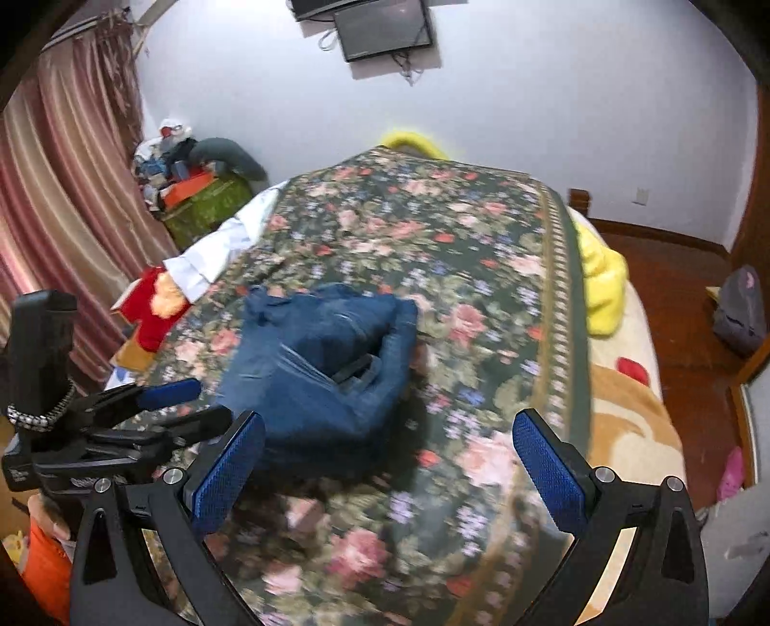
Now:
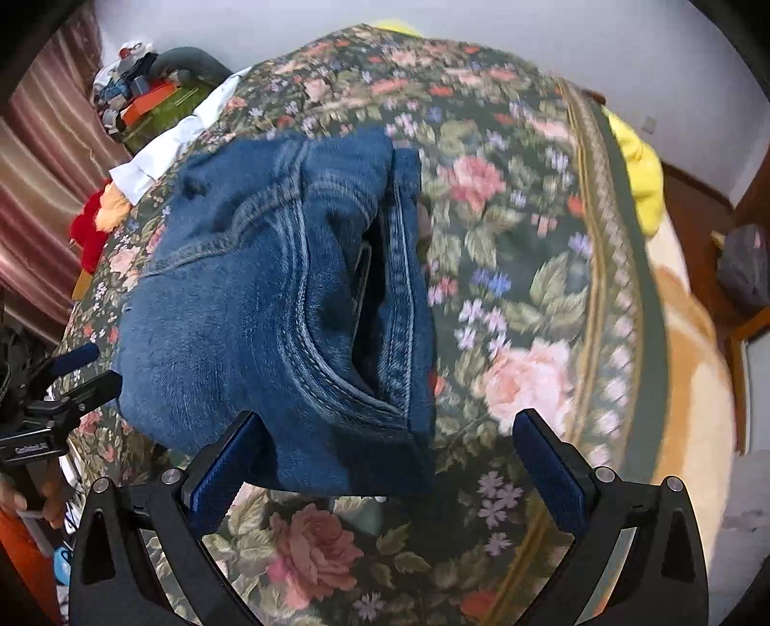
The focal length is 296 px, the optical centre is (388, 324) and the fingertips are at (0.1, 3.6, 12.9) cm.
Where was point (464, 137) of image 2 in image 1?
[458, 289]
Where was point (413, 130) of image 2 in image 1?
[424, 283]
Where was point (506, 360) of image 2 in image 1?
[476, 444]
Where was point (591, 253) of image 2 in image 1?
[538, 372]
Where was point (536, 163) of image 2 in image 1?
[510, 304]
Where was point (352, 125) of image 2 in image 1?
[380, 276]
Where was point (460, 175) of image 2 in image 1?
[456, 321]
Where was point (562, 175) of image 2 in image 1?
[529, 308]
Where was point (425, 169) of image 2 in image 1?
[428, 315]
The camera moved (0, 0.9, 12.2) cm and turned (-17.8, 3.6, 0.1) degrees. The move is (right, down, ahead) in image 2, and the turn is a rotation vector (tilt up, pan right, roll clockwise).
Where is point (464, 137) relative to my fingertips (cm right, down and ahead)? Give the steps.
In image 1: (458, 289)
Lens distortion: too large to triangulate
Estimated depth ≈ 21.7 cm
Right of the camera ≈ 6.7 cm
Down from the camera ≈ -16.5 cm
Offset = (right, down, depth) - fingertips = (6.7, -16.5, 21.7) - (0.1, 3.6, 12.9) = (6.6, -20.1, 8.8) cm
Is that point where the fingertips would close? no
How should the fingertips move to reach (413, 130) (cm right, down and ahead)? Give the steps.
In image 1: (424, 283)
Lens distortion: too large to triangulate
Estimated depth ≈ 22.5 cm
Right of the camera ≈ 2.3 cm
Down from the camera ≈ -17.5 cm
Offset = (right, down, depth) - fingertips = (2.3, -17.5, 22.5) - (0.1, 3.6, 12.9) = (2.2, -21.1, 9.6) cm
Is that point where the fingertips would close? no
